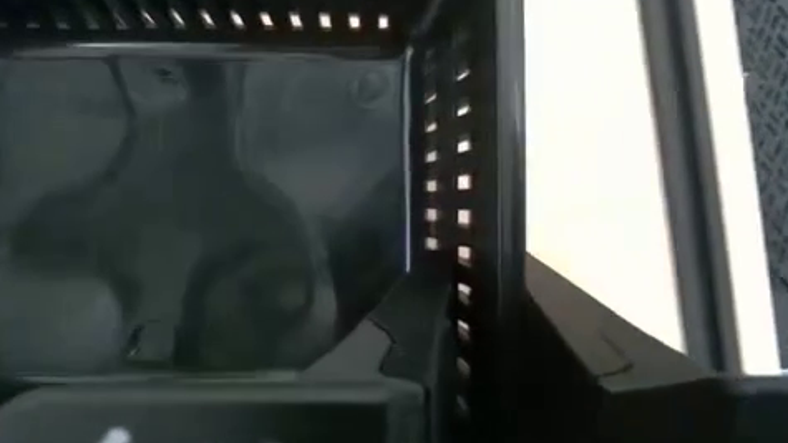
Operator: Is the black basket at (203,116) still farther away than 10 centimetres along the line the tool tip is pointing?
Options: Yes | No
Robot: No
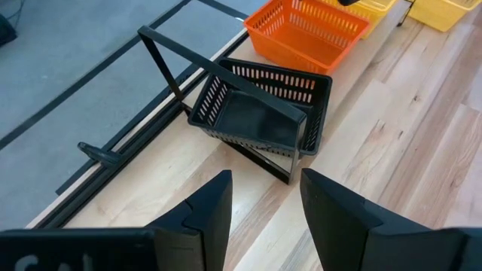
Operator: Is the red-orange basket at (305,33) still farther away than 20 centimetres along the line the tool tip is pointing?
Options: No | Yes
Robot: Yes
